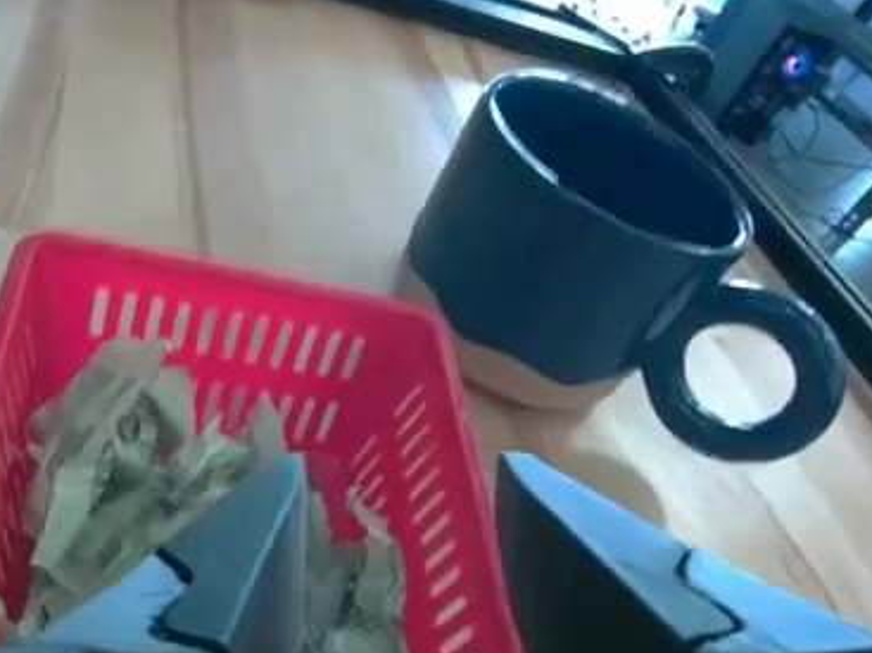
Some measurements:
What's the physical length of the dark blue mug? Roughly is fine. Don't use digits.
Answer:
one hundred fifty-one millimetres
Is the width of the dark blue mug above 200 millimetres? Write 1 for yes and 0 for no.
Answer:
0
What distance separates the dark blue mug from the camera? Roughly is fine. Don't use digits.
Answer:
two hundred forty millimetres
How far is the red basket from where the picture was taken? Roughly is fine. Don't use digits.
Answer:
two hundred fifteen millimetres
